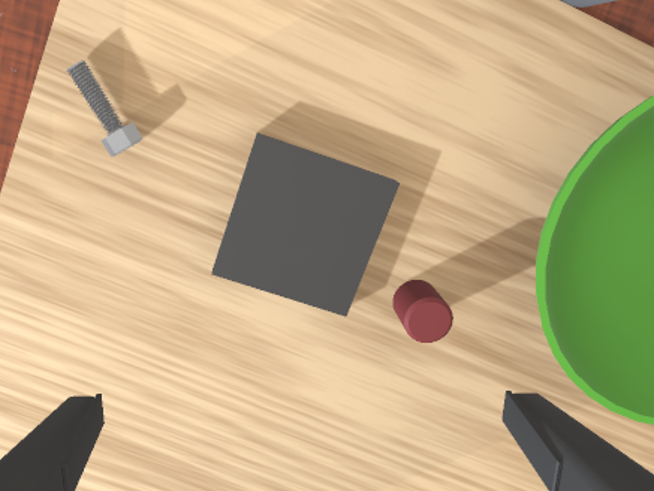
Operator: Kindly provide the distance between the tile near (303, 225) and the bolt near (104, 111). Use cm.
Robot: 8.7
Operator: What's the straight distance from the point at (288, 404) over to the point at (621, 333), in cm?
Robot: 14.5
Operator: Depth to the bolt near (104, 111), please. Use cm.
Robot: 22.8
Operator: Report the depth value at the cylinder near (422, 312). Use cm.
Robot: 24.4
Operator: I want to know how far the tile near (303, 225) is from the camera. Use cm.
Robot: 24.6
